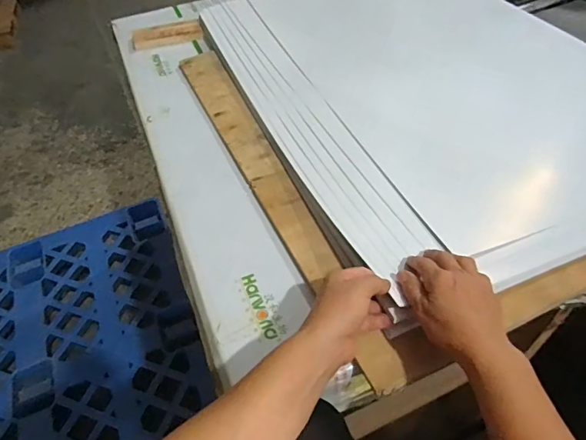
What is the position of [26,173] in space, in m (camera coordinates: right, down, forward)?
(-1.195, -0.209, 1.979)

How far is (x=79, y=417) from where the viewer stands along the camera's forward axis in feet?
3.777

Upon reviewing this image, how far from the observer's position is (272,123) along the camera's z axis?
743 millimetres

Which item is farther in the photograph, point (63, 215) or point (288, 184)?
point (63, 215)

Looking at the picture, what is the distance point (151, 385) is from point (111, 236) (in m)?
0.574

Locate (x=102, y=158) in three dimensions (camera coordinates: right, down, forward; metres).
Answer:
(-0.876, -0.282, 2.033)

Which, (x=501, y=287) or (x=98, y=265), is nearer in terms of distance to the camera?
(x=501, y=287)

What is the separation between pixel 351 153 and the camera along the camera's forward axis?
0.678 meters

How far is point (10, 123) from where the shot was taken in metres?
2.180

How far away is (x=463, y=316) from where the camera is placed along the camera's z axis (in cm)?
39.7

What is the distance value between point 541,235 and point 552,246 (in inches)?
0.96

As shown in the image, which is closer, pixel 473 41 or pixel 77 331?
pixel 473 41

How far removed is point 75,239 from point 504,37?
1.427 metres

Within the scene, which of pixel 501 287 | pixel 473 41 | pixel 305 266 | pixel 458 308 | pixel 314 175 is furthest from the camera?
pixel 473 41

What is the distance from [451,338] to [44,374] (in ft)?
4.034

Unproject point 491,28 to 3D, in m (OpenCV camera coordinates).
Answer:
(0.420, -0.407, 0.937)

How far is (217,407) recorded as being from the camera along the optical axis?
35.6 cm

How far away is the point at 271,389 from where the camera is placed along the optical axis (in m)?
0.364

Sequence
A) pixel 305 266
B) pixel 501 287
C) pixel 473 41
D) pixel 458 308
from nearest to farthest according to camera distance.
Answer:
pixel 458 308, pixel 501 287, pixel 305 266, pixel 473 41

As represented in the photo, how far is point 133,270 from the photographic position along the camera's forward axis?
145.9cm

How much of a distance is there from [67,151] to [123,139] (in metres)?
0.268

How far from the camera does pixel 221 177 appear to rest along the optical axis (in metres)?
0.684

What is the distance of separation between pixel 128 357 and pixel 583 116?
1.216m
